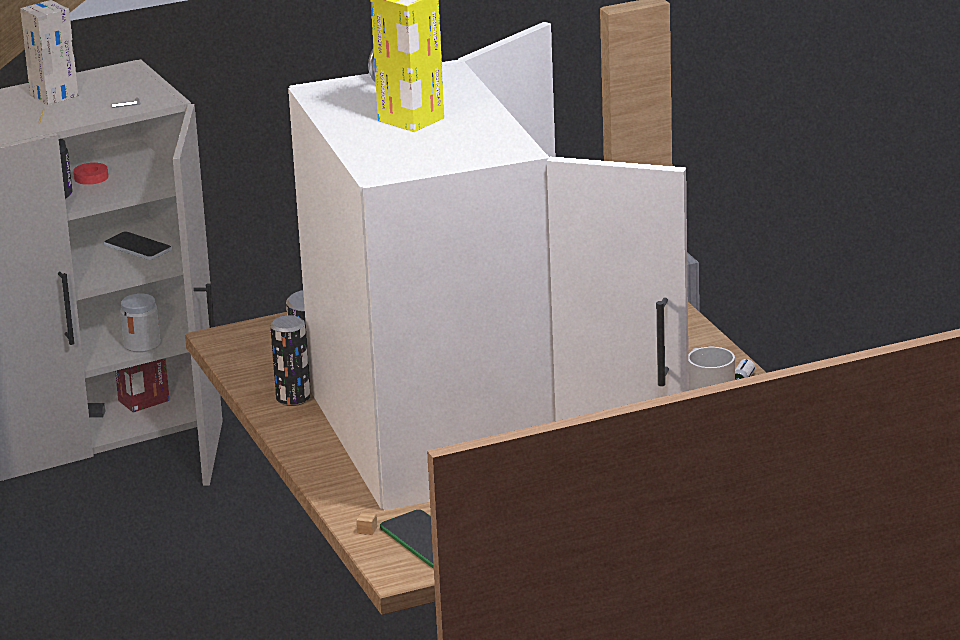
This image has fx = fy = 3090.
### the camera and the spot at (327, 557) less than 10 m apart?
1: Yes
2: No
1: Yes

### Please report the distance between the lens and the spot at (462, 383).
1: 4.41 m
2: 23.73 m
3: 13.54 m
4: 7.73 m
1: 4.41 m

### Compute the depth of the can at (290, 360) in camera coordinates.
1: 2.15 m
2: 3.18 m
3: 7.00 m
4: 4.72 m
4: 4.72 m

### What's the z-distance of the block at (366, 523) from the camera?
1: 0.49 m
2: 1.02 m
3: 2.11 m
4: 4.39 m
4: 4.39 m

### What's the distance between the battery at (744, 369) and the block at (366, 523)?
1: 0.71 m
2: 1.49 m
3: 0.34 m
1: 0.71 m

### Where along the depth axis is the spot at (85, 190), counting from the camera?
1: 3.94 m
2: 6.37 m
2: 6.37 m

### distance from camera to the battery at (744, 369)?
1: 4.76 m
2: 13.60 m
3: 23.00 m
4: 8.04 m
1: 4.76 m

